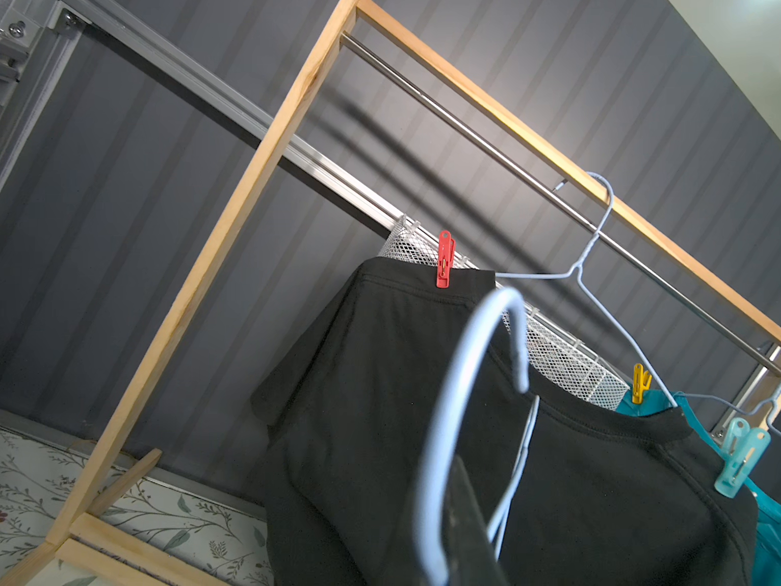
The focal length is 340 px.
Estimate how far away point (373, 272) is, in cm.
37.0
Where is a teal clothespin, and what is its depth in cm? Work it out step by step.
Position in the image: (744, 444)
Edge pixels: (718, 492), (752, 427)
Size in the image = √((752 − 718)² + (492 − 427)²) = 73 px
Real size ≈ 5.2 cm
Distance from the camera = focal length × real size ÷ size in the image = 340 × 5.2 ÷ 73 = 24.2 cm
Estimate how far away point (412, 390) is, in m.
0.341
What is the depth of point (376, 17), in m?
0.305
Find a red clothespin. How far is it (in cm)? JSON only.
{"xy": [448, 245], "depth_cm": 35.1}
